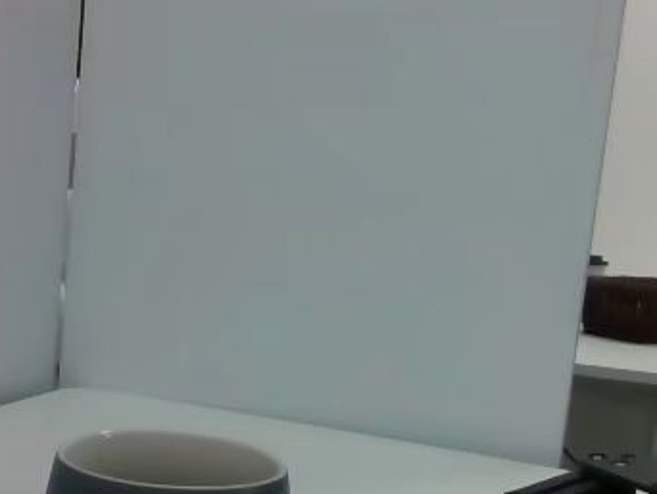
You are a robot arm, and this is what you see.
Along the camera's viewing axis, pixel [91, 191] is 933 millimeters out.
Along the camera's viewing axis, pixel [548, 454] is 844 millimeters out.
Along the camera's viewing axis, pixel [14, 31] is 824 millimeters out.
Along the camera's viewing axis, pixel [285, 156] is 890 millimeters out.
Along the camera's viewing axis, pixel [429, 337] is 865 millimeters out.
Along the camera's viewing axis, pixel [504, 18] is 842 millimeters out.
